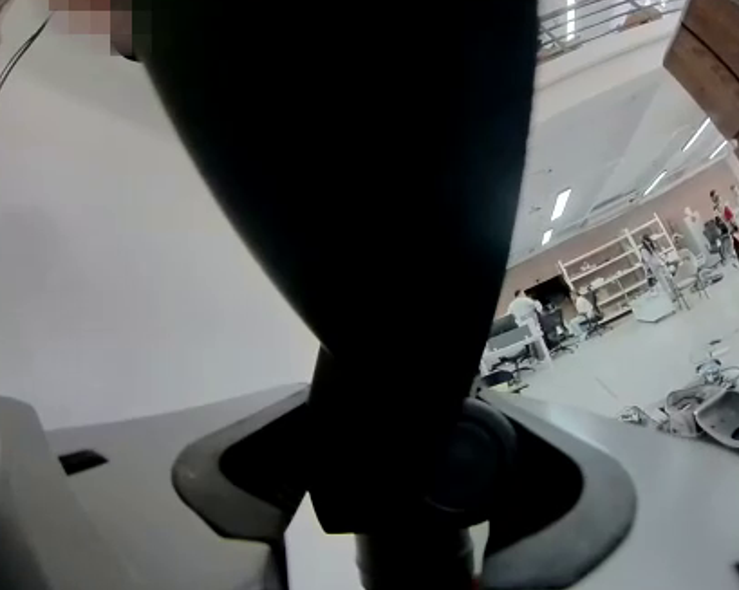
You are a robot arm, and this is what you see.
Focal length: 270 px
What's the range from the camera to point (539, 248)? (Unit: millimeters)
Around 5707 millimeters.
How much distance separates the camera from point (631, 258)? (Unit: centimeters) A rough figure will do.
Roughly 462 centimeters.
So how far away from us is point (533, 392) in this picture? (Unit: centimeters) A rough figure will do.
Approximately 360 centimeters.
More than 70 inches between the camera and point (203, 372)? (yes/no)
no
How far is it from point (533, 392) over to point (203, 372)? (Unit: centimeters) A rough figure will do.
~425 centimeters
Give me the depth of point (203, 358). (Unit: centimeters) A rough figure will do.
Close to 81 centimeters.
